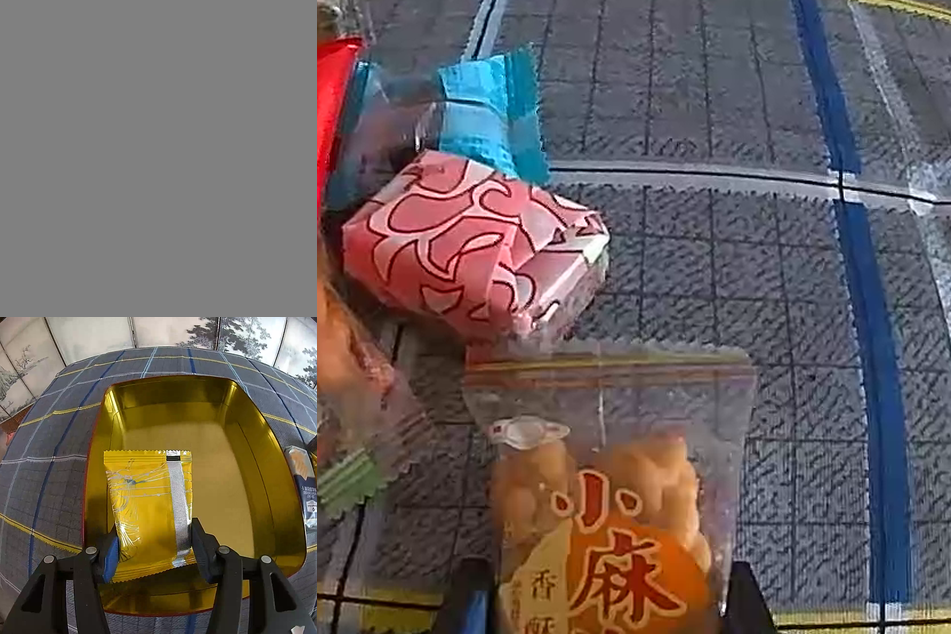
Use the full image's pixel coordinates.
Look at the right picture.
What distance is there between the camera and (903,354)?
0.494ft

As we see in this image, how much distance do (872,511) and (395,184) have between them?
12.0cm

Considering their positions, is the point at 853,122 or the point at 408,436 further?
the point at 853,122

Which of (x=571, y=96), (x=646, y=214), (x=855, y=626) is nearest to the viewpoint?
(x=855, y=626)

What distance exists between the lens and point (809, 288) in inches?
6.26

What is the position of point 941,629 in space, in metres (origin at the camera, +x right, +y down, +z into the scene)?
(0.061, 0.059, 0.118)

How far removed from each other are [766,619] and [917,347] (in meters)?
0.082

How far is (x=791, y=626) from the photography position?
0.388 ft

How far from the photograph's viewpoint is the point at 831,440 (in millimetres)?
139

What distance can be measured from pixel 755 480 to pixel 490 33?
158 mm

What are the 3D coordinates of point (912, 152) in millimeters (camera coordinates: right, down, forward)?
(80, -48, 187)

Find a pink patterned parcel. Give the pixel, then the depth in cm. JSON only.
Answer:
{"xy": [476, 255], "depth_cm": 13.0}

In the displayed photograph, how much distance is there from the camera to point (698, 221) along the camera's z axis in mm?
168

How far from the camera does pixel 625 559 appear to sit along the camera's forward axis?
0.343 ft

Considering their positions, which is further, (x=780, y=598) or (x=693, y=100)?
(x=693, y=100)

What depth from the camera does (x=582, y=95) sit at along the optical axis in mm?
191

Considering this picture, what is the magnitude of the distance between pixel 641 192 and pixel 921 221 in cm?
7.3

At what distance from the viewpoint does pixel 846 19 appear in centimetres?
22.2

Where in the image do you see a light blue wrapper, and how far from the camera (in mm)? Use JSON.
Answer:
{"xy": [476, 112], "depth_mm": 157}
